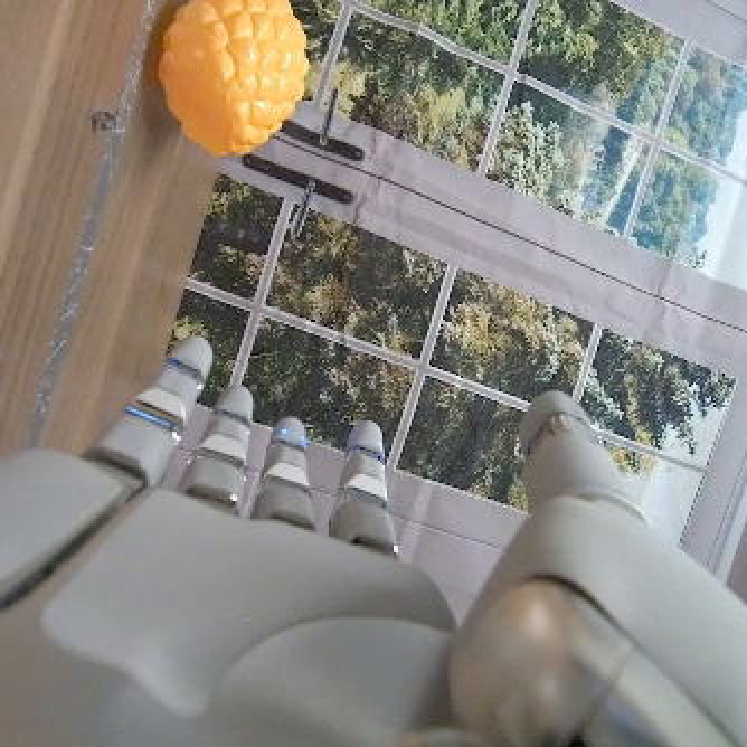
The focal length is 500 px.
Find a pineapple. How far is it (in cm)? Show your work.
Position in the image: (233, 65)
Edges: (157, 69), (307, 69)
Size in pixels = 307 - 157 = 150 px
True size ≈ 9.3 cm
Distance = focal length × true size / size in pixels = 500 × 9.3 / 150 = 31.0 cm
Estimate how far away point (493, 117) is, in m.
0.574
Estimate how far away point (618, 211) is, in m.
0.602
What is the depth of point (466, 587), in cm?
60.6
